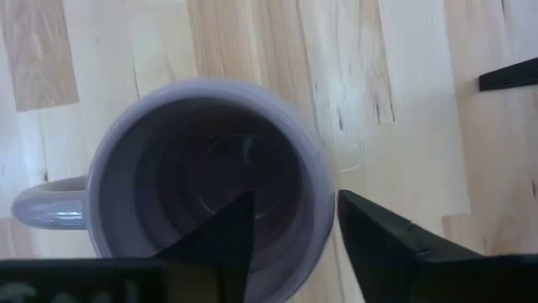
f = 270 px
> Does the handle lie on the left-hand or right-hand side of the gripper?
Left
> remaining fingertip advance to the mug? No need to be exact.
About 5 cm
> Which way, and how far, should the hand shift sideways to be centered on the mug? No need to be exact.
5 cm left
